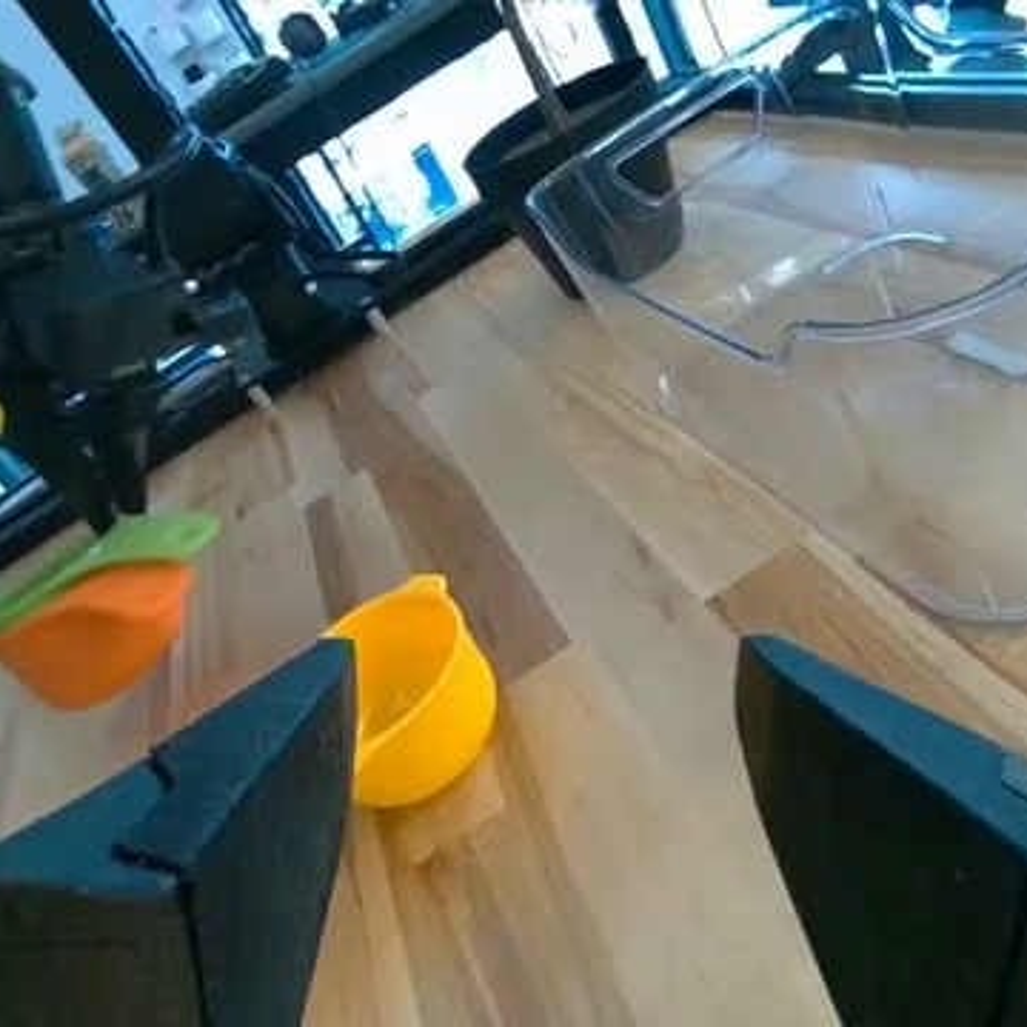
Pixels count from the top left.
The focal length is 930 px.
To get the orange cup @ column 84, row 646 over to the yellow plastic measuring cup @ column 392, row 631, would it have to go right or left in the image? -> Right.
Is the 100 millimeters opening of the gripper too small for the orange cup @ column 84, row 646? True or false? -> False.
